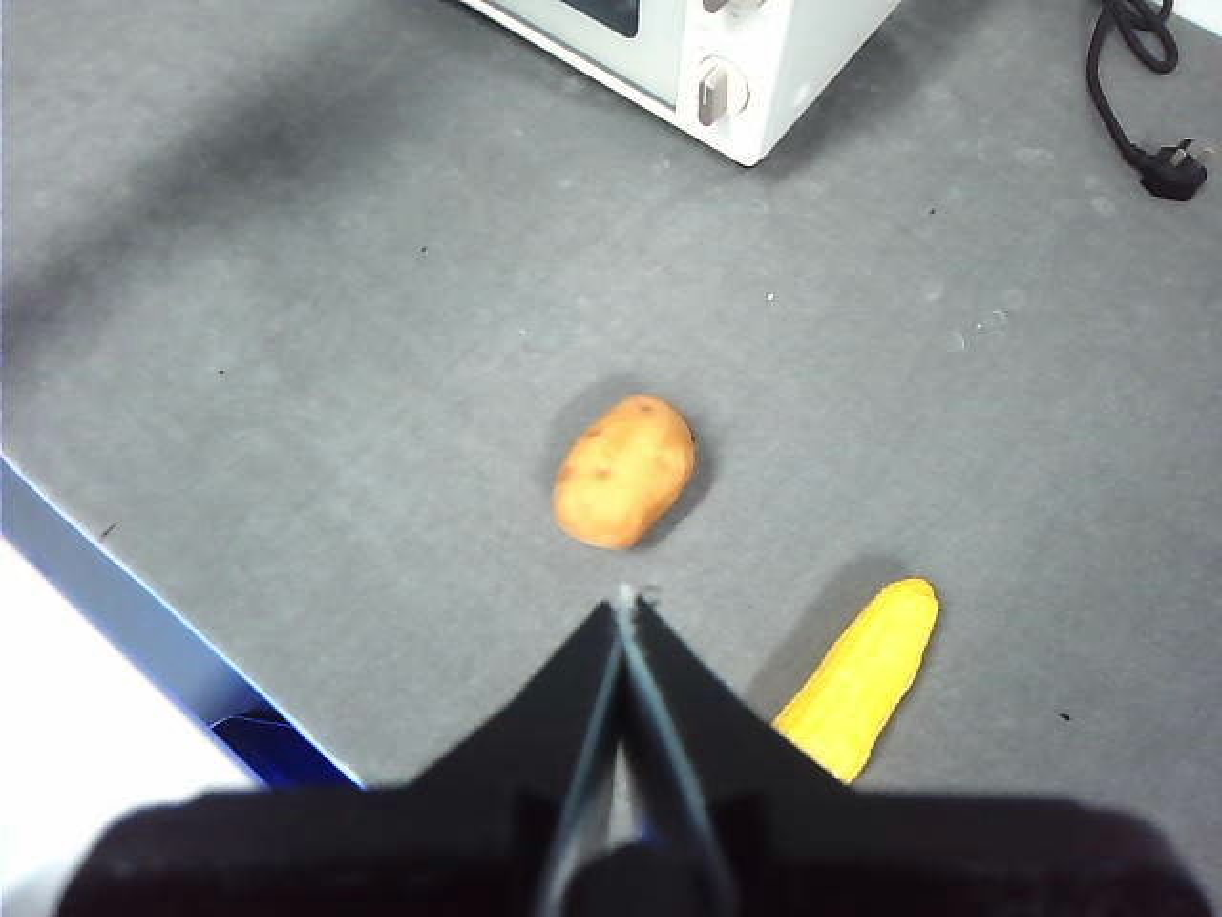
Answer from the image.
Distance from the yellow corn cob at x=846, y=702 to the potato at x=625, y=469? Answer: 15.7 cm
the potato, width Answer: 6.0 cm
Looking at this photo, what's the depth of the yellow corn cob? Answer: 41.2 cm
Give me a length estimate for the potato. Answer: 8.8 cm
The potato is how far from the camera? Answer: 44.5 cm
